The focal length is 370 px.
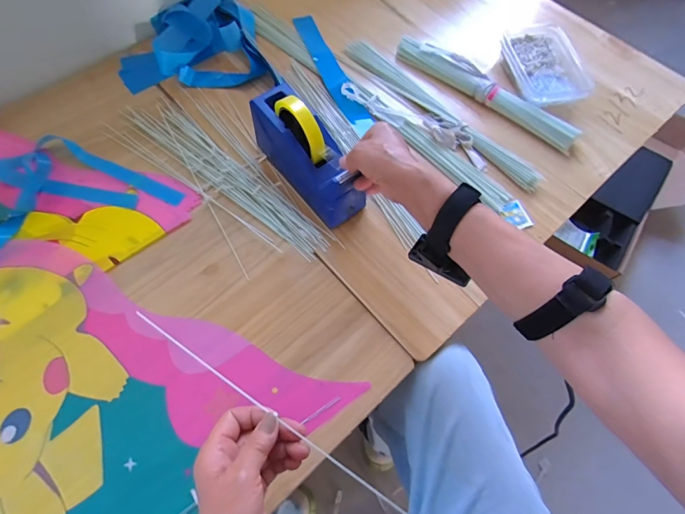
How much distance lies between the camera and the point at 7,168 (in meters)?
0.559

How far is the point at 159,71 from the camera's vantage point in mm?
671

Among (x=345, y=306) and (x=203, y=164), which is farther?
(x=203, y=164)

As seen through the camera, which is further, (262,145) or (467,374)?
(262,145)

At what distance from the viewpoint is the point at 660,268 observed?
1088 mm

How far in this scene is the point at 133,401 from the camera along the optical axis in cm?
45.3

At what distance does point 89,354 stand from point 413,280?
436 millimetres

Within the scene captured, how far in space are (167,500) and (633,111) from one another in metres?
0.938

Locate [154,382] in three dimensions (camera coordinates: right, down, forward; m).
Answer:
(-0.233, 0.155, 0.461)

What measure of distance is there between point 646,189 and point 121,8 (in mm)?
1401

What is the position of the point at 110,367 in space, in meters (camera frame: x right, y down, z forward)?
(-0.292, 0.139, 0.468)

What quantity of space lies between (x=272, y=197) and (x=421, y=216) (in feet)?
0.903

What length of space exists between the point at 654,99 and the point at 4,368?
1095 mm

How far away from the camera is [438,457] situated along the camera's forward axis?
0.438 metres

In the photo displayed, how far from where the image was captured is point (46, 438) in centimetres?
43.4

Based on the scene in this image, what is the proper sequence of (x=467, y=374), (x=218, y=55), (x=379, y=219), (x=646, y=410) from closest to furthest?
1. (x=646, y=410)
2. (x=467, y=374)
3. (x=379, y=219)
4. (x=218, y=55)

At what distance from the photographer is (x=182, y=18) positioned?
0.711 meters

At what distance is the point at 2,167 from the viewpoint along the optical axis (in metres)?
0.559

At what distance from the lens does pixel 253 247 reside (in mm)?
544

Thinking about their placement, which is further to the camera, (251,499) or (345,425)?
(345,425)

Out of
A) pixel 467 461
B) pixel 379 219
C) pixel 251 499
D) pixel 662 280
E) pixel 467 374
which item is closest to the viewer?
pixel 251 499

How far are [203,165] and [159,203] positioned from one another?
9.0 centimetres

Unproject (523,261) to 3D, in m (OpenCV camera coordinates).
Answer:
(0.148, 0.003, 0.305)
